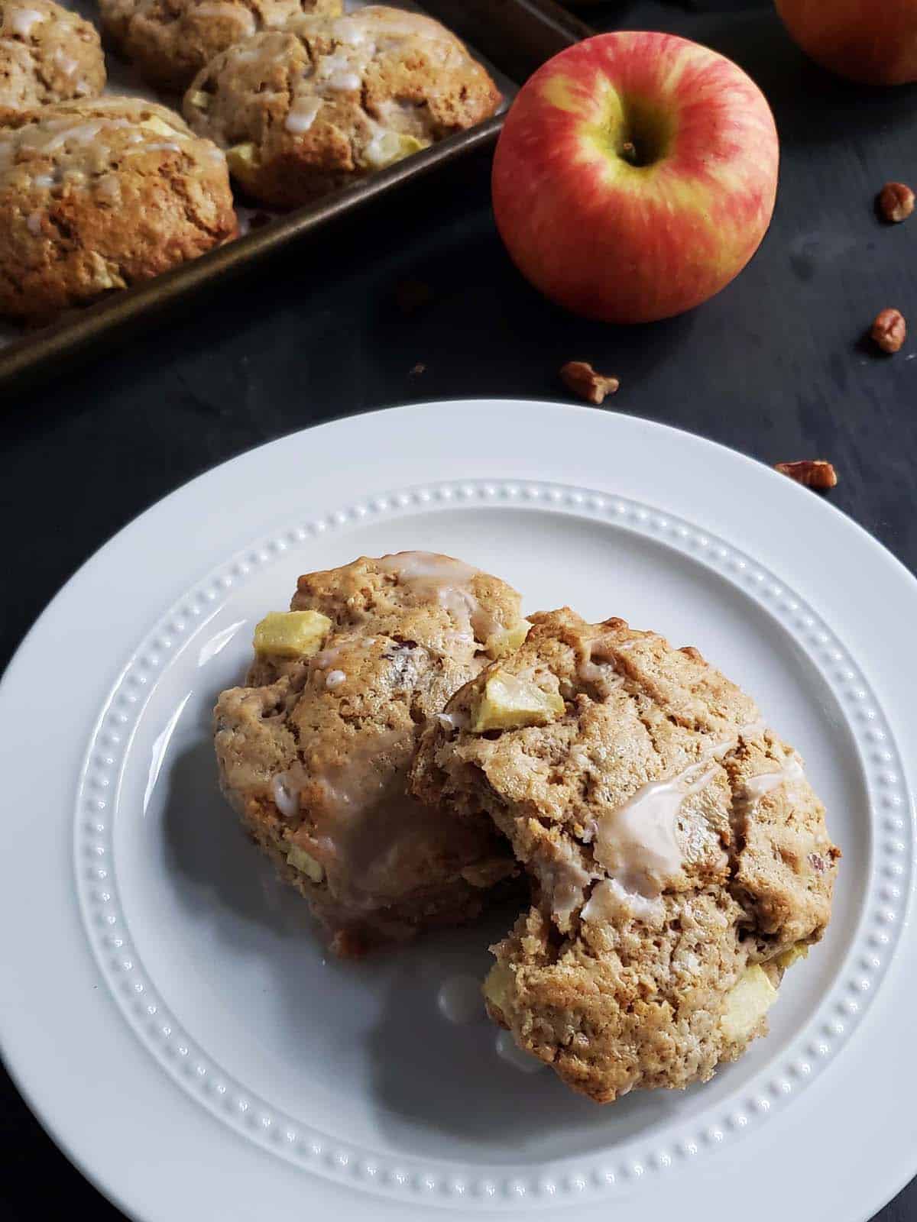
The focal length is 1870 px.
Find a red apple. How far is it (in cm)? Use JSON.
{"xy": [635, 175], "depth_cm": 48.8}
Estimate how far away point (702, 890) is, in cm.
37.9
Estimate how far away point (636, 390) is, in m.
0.524
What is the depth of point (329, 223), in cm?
51.1
